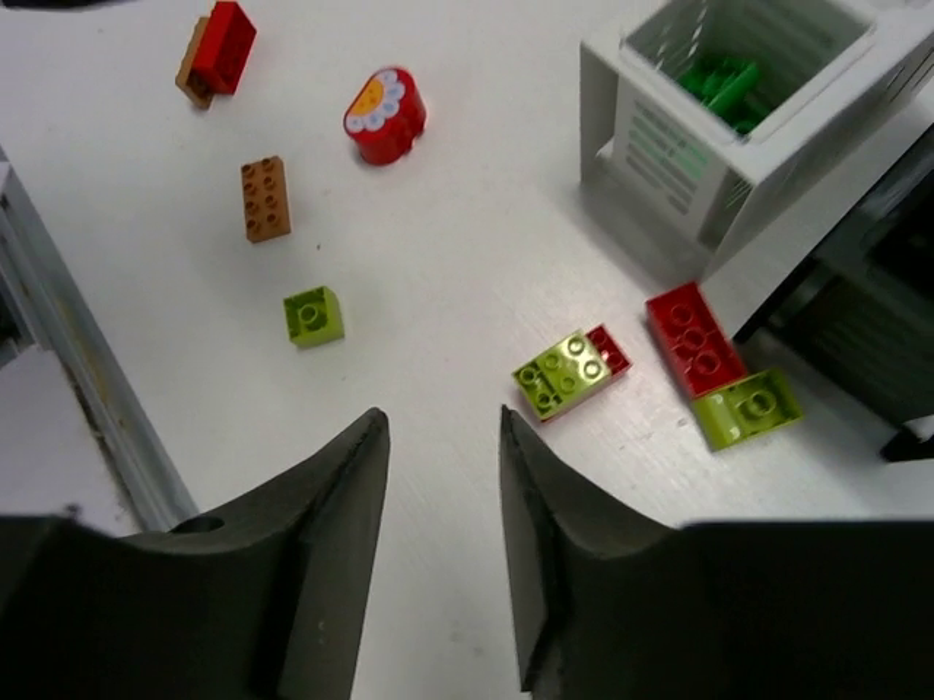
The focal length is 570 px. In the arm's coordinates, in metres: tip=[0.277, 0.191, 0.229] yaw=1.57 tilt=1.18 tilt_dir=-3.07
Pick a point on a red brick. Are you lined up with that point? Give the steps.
Red brick: at (689, 339)
Where the gripper would land if lowered straight down: (519, 483)
Gap right in the picture ≈ 0.104 m
Gap up in the picture ≈ 0.081 m
Picture right, in the arm's axes = (cos(yaw), sin(yaw)) = (cos(1.57), sin(1.57)) = (0.001, 1.000)
Picture up, in the arm's axes = (-sin(yaw), cos(yaw)) = (-1.000, 0.001)
Move = gap right × picture right + gap up × picture up = 0.104 × (0.001, 1.000) + 0.081 × (-1.000, 0.001) = (-0.081, 0.104) m
Target = tip + move = (0.277, 0.191) + (-0.081, 0.104) = (0.196, 0.295) m
Length of the move = √((-0.081)² + 0.104²) = 0.132 m
Lined up (within 0.02 m)? 0.132 ≥ 0.02, so no
